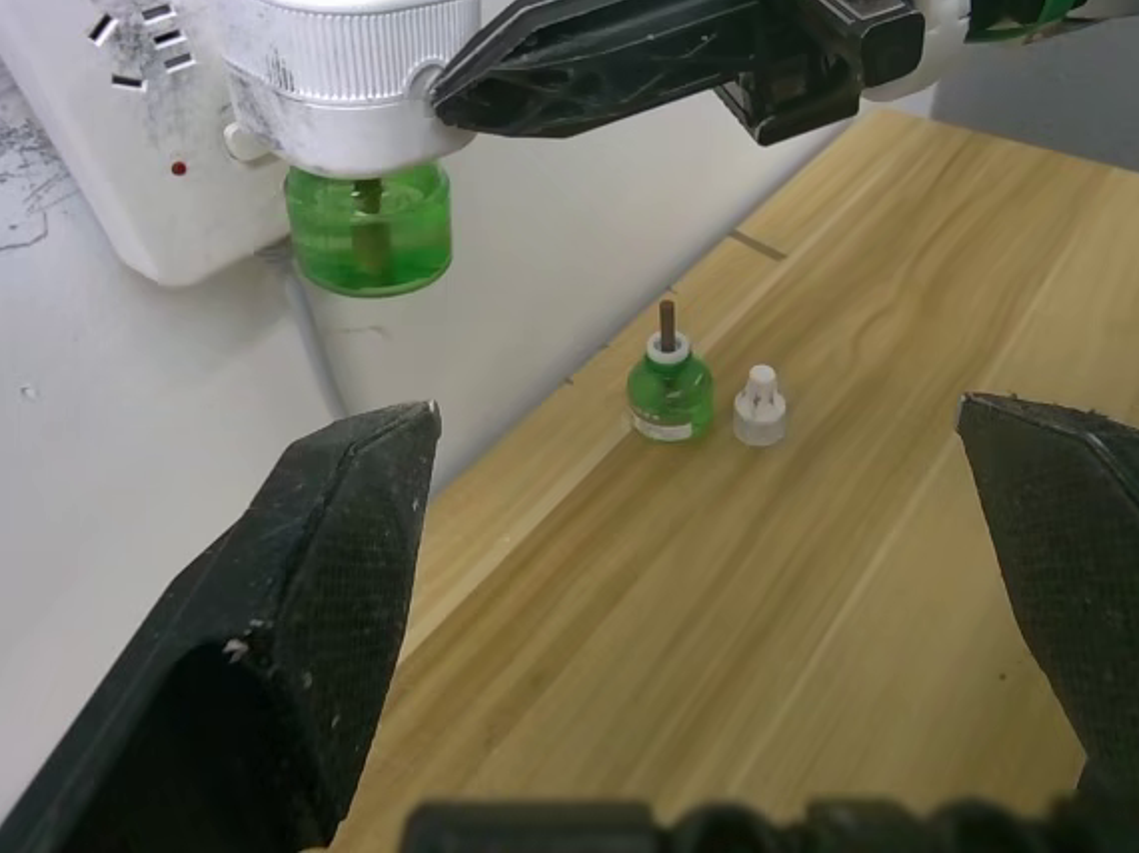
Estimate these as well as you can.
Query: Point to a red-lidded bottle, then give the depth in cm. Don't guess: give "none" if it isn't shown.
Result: none
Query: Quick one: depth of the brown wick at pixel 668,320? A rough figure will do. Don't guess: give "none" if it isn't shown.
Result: Around 39 cm.
